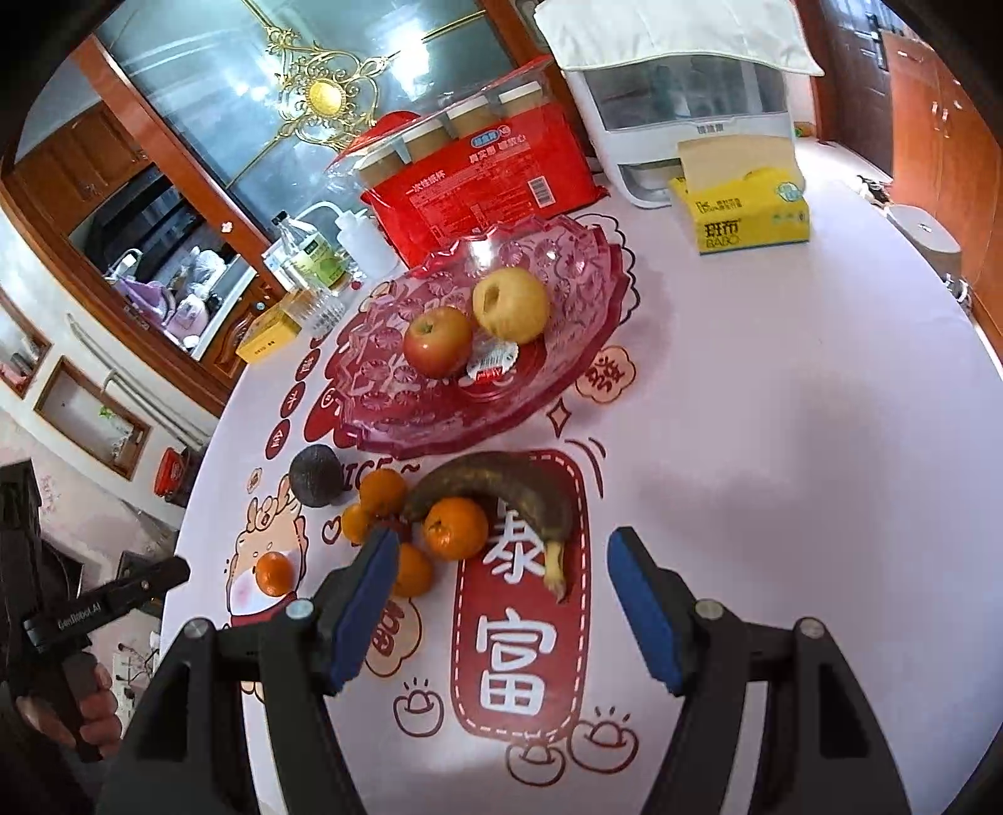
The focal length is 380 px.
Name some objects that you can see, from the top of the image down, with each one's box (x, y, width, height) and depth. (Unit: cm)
1. red paper cup package: [328, 57, 278, 209], 37.4 cm
2. small yellow box: [670, 167, 141, 88], 24.9 cm
3. white squeeze bottle: [335, 210, 67, 71], 52.2 cm
4. pink glass fruit plate: [327, 216, 302, 243], 32.9 cm
5. clear bottle green label: [290, 238, 57, 50], 57.4 cm
6. yellow pear: [473, 267, 77, 78], 30.1 cm
7. small yellow box: [236, 293, 64, 70], 61.2 cm
8. red apple: [402, 306, 71, 73], 33.0 cm
9. dark avocado: [289, 444, 55, 64], 32.0 cm
10. brown banana: [401, 451, 174, 151], 24.8 cm
11. orange fruit: [359, 469, 48, 49], 29.1 cm
12. orange fruit: [423, 497, 66, 63], 24.3 cm
13. orange fruit: [342, 503, 32, 42], 29.4 cm
14. orange fruit: [392, 543, 42, 55], 24.9 cm
15. orange fruit: [254, 552, 41, 45], 30.4 cm

